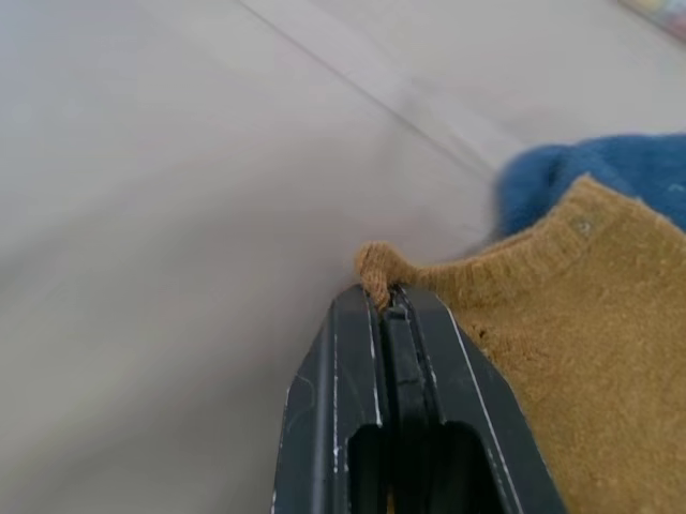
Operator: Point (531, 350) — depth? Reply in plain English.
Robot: Around 9cm.
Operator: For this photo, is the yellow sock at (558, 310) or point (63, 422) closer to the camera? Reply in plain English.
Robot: I'd say point (63, 422).
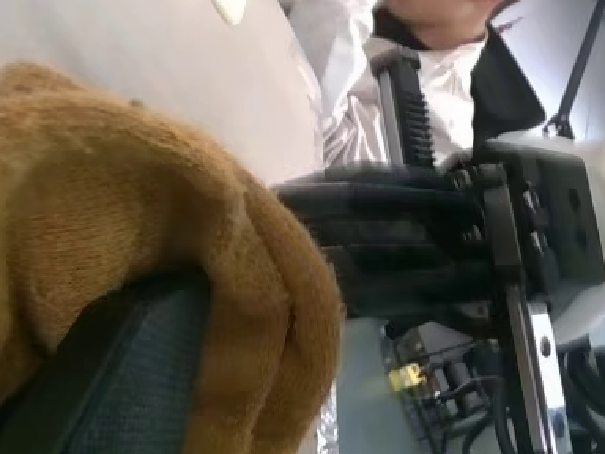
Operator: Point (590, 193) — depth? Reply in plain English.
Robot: Around 15cm.
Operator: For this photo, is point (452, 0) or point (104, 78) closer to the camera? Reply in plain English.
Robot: I'd say point (104, 78).
